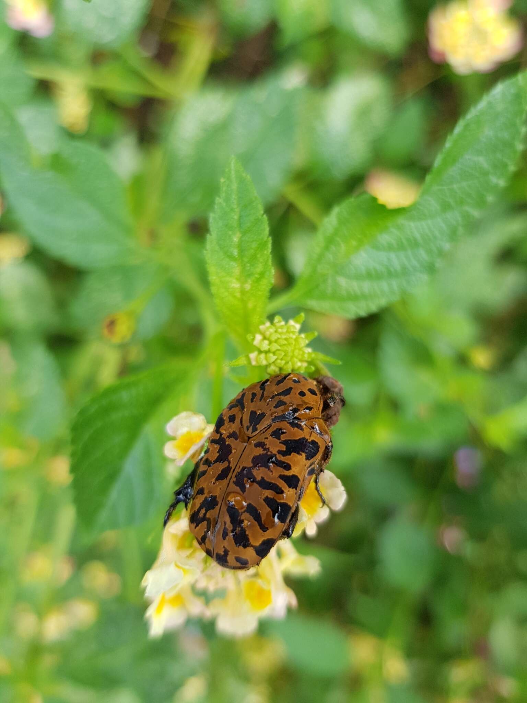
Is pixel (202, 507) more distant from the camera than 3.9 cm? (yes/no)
yes

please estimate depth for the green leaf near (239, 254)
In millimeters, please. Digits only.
76

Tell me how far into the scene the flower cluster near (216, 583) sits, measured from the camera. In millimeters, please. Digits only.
76

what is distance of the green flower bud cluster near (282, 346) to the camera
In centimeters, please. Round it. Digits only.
8

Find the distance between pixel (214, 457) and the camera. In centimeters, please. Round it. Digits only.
7

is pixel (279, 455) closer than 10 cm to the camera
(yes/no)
yes

